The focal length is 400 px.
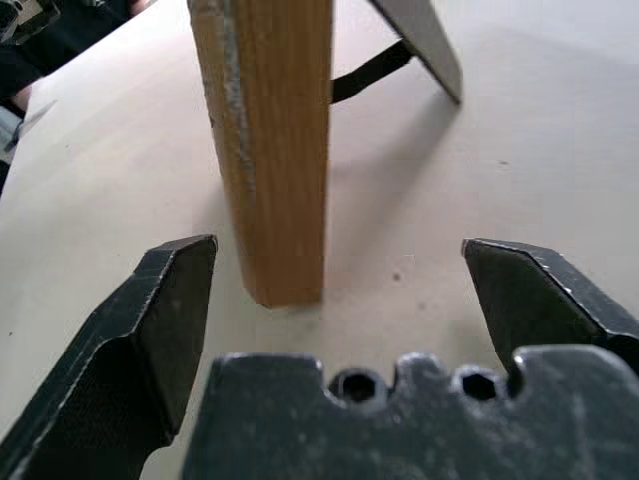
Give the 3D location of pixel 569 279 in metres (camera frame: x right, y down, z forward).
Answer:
(0.045, 0.007, 0.069)

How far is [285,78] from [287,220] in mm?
39

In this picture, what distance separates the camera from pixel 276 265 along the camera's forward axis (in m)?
0.122

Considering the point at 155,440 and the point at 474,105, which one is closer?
the point at 155,440

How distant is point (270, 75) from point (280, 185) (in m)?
0.029

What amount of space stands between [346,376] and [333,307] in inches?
2.93

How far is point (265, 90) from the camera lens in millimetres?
96

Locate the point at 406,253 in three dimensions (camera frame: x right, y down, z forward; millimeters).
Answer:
(31, 5, 131)

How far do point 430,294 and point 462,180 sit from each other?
4.8 cm

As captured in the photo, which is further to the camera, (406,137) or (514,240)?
(406,137)

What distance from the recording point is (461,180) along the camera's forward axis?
14.2cm

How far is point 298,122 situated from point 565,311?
0.073 m

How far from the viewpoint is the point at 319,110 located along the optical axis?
0.336 ft

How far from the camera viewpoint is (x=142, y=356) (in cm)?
6.0

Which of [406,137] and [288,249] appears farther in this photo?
[406,137]

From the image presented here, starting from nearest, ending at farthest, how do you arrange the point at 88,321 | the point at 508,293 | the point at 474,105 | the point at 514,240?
1. the point at 88,321
2. the point at 508,293
3. the point at 514,240
4. the point at 474,105

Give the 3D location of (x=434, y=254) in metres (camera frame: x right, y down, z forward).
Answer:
(0.039, 0.005, 0.127)

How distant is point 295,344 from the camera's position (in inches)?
4.99

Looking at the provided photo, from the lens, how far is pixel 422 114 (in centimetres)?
17.1

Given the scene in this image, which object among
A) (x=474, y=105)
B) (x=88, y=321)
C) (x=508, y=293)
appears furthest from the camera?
(x=474, y=105)

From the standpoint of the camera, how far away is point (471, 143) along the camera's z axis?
15.1 centimetres

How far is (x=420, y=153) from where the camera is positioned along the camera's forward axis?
0.519ft

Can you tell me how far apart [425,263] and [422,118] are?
0.247 feet
